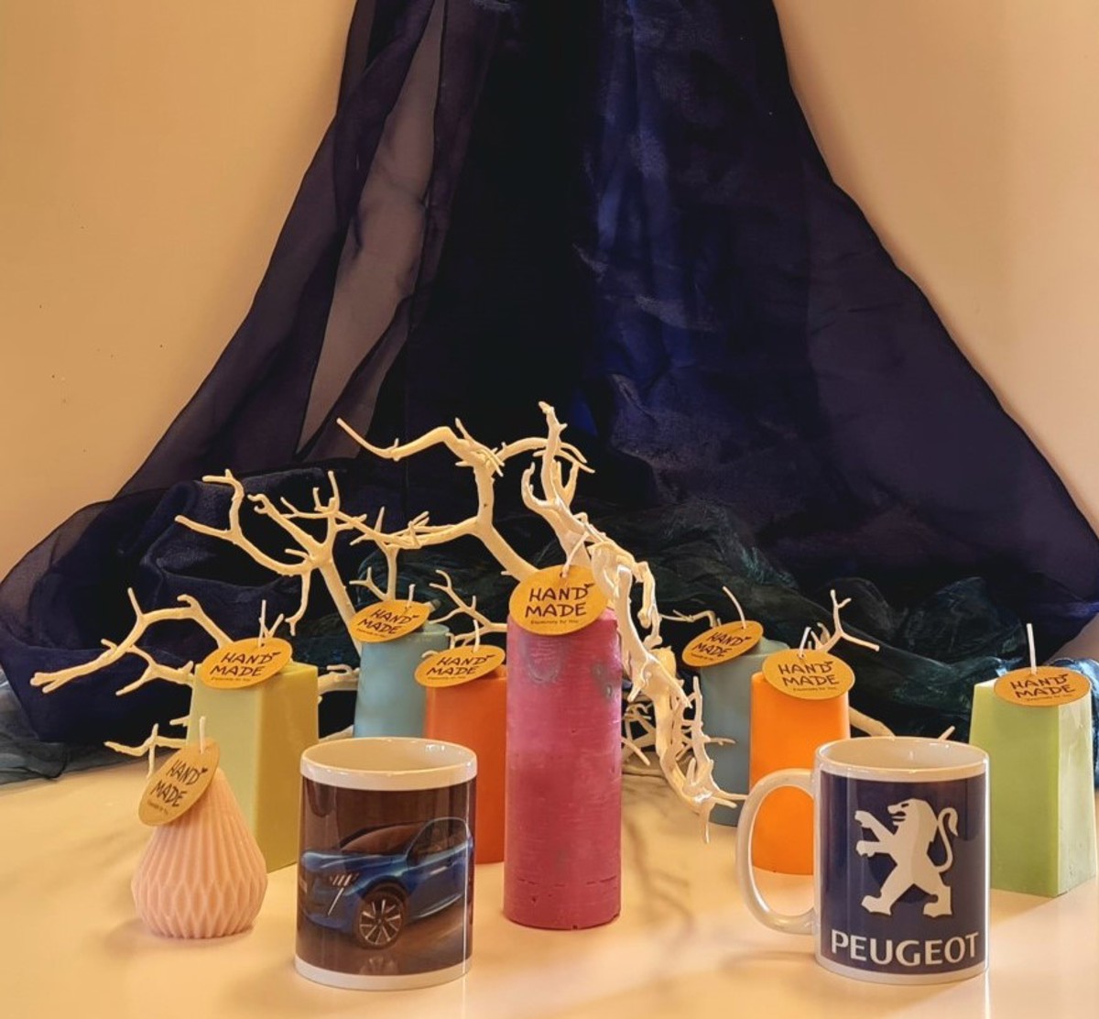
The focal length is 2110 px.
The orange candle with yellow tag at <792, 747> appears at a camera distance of 1166 mm.
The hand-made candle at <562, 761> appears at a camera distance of 1036 mm.
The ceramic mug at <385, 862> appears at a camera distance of 948 mm.
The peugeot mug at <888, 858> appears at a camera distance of 960 mm.
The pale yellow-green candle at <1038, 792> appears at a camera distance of 1107 mm.
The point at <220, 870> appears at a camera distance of 1024 mm.
